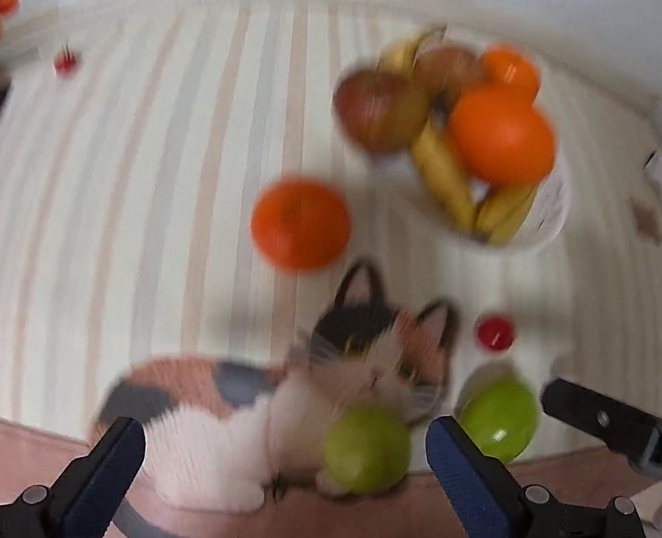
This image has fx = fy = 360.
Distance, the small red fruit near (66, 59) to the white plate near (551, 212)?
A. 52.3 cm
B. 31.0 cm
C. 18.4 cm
A. 52.3 cm

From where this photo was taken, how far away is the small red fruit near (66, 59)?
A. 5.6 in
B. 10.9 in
B. 10.9 in

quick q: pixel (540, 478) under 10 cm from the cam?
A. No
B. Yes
A. No

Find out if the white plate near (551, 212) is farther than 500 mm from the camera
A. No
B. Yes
A. No

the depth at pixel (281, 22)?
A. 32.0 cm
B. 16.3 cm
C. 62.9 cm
A. 32.0 cm

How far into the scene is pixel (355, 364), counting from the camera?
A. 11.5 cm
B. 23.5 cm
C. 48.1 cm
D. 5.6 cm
B. 23.5 cm

